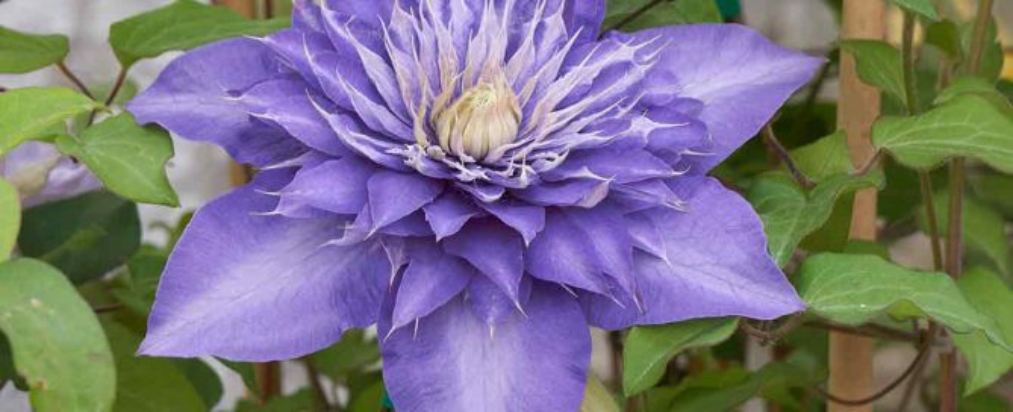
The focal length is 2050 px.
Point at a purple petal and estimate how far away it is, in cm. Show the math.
Location: (261, 285)
Endpoints: (158, 297), (388, 270)
Size in the image = √((388 - 158)² + (297 - 270)²) = 232 px
True size ≈ 4.5 cm
Depth = focal length · true size / size in the image = 2050 · 4.5 / 232 = 39.8 cm
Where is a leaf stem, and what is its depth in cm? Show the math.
Location: (916, 109)
Endpoints: (904, 12), (938, 270)
Size in the image = √((938 - 904)² + (270 - 12)²) = 260 px
True size ≈ 6.1 cm
Depth = focal length · true size / size in the image = 2050 · 6.1 / 260 = 48.1 cm
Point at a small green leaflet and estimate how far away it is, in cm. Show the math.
Location: (886, 294)
Endpoints: (797, 276), (1012, 346)
Size in the image = √((1012 - 797)² + (346 - 276)²) = 226 px
True size ≈ 4.6 cm
Depth = focal length · true size / size in the image = 2050 · 4.6 / 226 = 41.7 cm
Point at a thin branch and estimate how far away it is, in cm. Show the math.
Location: (866, 330)
Endpoints: (803, 324), (919, 338)
Size in the image = √((919 - 803)² + (338 - 324)²) = 117 px
True size ≈ 2.9 cm
Depth = focal length · true size / size in the image = 2050 · 2.9 / 117 = 50.8 cm
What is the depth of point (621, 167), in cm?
39.2
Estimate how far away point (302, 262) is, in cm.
39.6
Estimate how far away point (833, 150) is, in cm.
46.8
